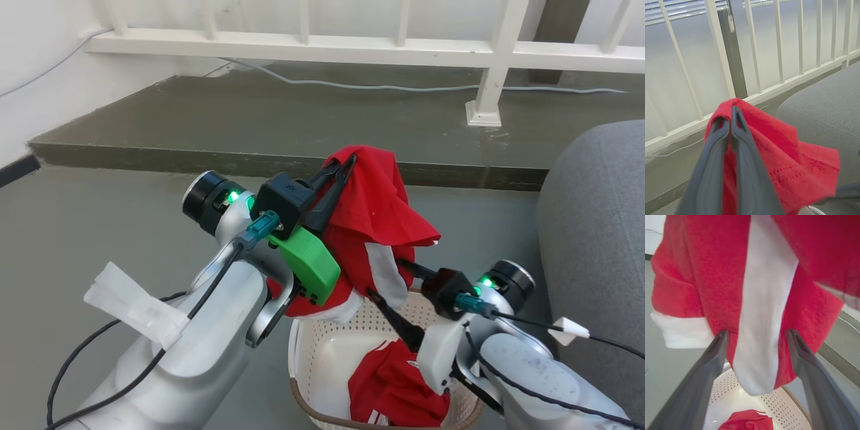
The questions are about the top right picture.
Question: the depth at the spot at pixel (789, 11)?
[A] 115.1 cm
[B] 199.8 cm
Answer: [A] 115.1 cm

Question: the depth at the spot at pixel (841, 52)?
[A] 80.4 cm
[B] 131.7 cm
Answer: [B] 131.7 cm

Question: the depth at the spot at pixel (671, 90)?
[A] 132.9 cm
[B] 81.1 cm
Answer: [B] 81.1 cm

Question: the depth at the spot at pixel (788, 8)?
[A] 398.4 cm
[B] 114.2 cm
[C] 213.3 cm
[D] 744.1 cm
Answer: [B] 114.2 cm

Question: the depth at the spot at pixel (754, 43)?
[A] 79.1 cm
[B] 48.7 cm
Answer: [A] 79.1 cm

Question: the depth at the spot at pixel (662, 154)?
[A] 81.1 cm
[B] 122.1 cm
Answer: [A] 81.1 cm

